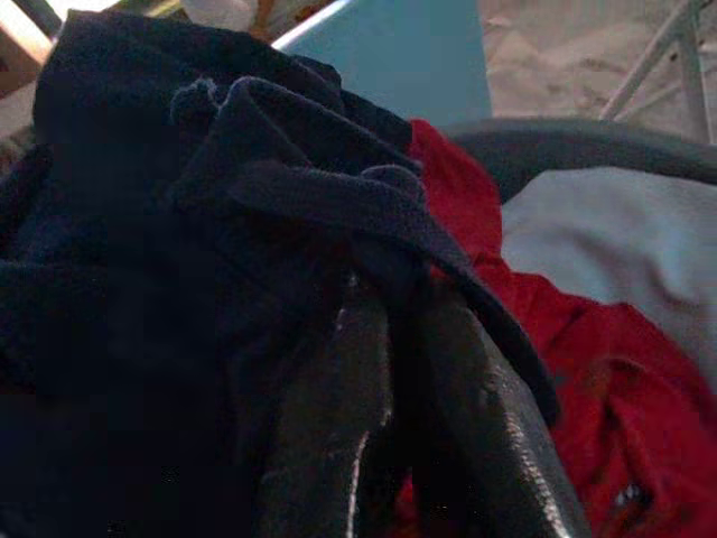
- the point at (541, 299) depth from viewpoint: 7.4 in.
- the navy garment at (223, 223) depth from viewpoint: 4.0 in.
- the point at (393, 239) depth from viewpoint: 3.0 in.
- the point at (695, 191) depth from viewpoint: 7.6 in.
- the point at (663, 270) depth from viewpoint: 7.2 in.
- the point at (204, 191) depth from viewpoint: 4.1 in.
